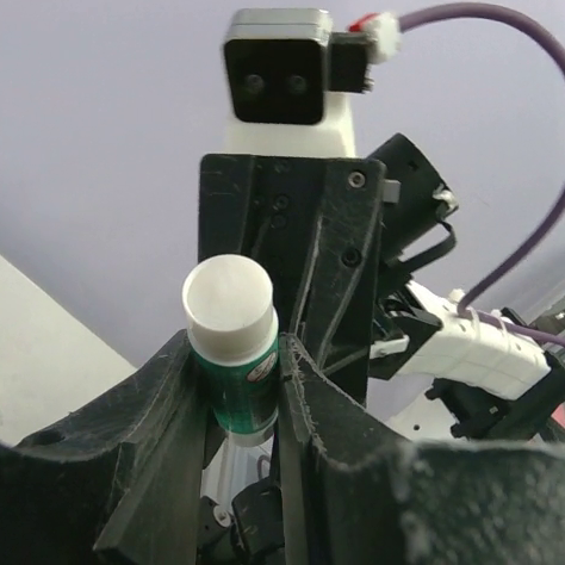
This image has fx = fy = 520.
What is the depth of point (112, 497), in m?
0.060
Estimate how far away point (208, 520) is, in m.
0.656
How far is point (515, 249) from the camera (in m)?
0.824
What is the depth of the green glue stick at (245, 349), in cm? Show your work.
Real span ≈ 1.7 cm
Edge pixels: (196, 357), (277, 344)
Span in pixels = √((277 − 196)² + (357 − 344)²) = 82 px
Depth = focal length × real span / span in pixels = 520 × 1.7 / 82 = 10.8 cm
